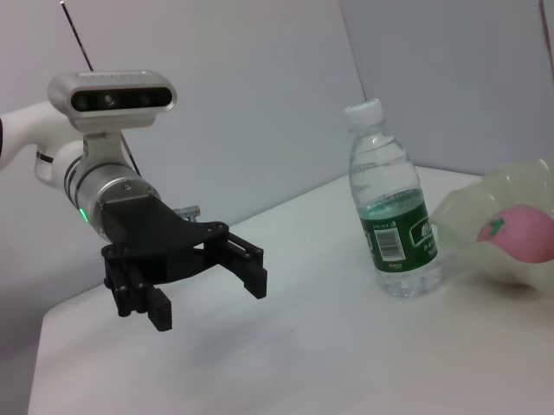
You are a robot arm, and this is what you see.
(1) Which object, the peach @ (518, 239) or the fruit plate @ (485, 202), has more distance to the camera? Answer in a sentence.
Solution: Between the peach @ (518, 239) and the fruit plate @ (485, 202), the greater distance from the camera belongs to the fruit plate.
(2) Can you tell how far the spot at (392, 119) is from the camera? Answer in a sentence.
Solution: The camera is separated from the spot at (392, 119) by 858mm.
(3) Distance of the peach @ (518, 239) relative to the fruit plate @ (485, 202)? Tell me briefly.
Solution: Straight-line distance, the fruit plate @ (485, 202) to the peach @ (518, 239): 117mm.
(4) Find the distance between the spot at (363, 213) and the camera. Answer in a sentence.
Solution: The camera sees the spot at (363, 213) at a depth of 464mm.
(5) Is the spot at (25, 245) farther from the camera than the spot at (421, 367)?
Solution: Yes
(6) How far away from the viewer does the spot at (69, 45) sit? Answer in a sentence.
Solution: The camera sees the spot at (69, 45) at a depth of 733mm.
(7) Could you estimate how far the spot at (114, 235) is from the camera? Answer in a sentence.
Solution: Seen from the camera, the spot at (114, 235) lies at a depth of 375mm.
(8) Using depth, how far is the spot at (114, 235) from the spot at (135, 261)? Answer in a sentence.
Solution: A straight line from the spot at (114, 235) to the spot at (135, 261) would be 46mm long.
